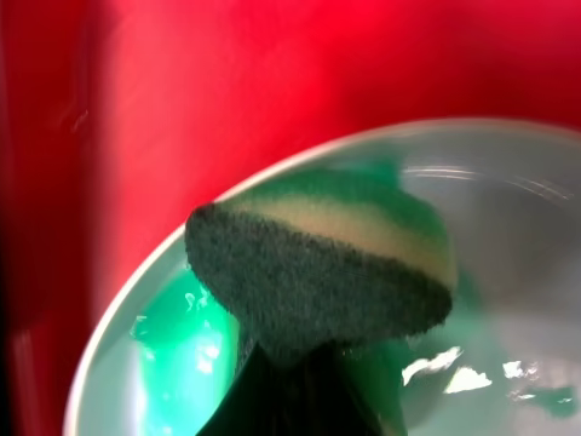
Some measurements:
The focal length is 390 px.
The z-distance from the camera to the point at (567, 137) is 97 mm.
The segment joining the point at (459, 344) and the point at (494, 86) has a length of 71 mm.
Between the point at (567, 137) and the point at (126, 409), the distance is 135 mm.
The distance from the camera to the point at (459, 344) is 113 mm.
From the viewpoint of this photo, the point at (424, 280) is 93 mm away.
